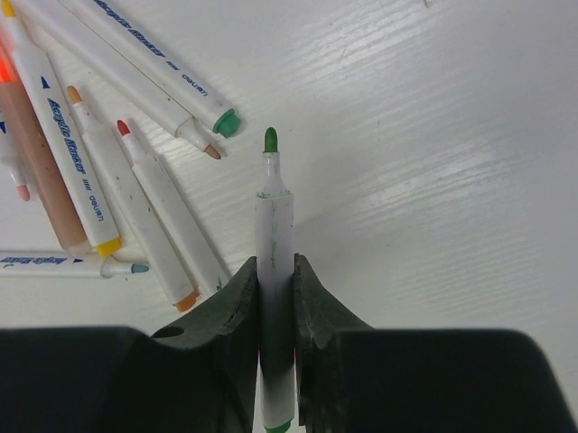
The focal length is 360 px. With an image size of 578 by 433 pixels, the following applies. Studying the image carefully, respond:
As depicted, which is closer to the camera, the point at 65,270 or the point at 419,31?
the point at 419,31

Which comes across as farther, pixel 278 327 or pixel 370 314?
pixel 370 314

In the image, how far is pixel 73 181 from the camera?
0.16 metres

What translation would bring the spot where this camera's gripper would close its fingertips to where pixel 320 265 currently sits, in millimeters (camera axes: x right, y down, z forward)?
(19, 3, 24)

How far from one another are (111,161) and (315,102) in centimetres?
9.4

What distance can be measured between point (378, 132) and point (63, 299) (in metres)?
0.18

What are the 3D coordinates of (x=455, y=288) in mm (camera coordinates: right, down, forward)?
(80, 34, 173)

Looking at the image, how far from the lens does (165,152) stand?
16.0 cm

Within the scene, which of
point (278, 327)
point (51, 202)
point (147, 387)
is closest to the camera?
point (147, 387)

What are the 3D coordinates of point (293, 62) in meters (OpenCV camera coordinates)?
(0.001, -0.065, 0.147)

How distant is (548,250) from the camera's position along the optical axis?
0.17 m

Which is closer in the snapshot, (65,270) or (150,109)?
(150,109)

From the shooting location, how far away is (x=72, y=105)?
0.15 meters

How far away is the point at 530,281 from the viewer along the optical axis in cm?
17.0

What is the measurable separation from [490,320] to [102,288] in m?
0.20

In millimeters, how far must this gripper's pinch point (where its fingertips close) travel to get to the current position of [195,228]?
47

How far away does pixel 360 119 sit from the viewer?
15.2cm

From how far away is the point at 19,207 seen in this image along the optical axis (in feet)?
0.56

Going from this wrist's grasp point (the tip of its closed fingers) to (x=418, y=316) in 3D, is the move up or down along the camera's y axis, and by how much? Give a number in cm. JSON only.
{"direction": "down", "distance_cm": 3.0}

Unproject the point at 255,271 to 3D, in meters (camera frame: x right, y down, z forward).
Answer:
(-0.012, 0.018, 0.122)

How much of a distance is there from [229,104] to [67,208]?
0.09 metres

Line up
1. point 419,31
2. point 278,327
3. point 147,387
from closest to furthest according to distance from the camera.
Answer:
point 147,387
point 278,327
point 419,31

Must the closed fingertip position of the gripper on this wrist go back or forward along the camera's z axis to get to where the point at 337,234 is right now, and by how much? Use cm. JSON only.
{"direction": "forward", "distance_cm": 1.9}

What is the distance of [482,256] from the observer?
0.549 feet

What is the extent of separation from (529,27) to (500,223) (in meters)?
0.08

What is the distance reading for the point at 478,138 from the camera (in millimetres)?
152

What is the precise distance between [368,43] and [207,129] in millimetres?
76
